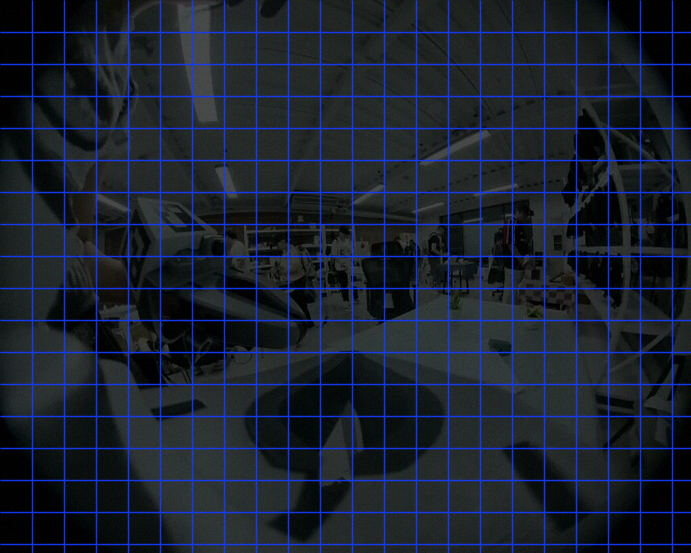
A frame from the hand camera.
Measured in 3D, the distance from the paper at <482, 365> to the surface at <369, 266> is 1.38 metres.
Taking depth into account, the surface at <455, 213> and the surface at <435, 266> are 2.84 metres apart.
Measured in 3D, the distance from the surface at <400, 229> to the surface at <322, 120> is 4.59 metres.
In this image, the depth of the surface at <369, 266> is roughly 1.63 metres.
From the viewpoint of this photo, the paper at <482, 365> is 0.28 metres away.
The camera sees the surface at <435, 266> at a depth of 3.38 metres.
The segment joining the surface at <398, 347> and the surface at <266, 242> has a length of 4.09 metres.
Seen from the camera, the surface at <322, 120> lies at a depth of 1.56 metres.
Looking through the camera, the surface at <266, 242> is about 3.77 metres away.
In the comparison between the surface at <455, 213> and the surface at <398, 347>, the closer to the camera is the surface at <398, 347>.
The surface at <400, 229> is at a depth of 5.57 metres.
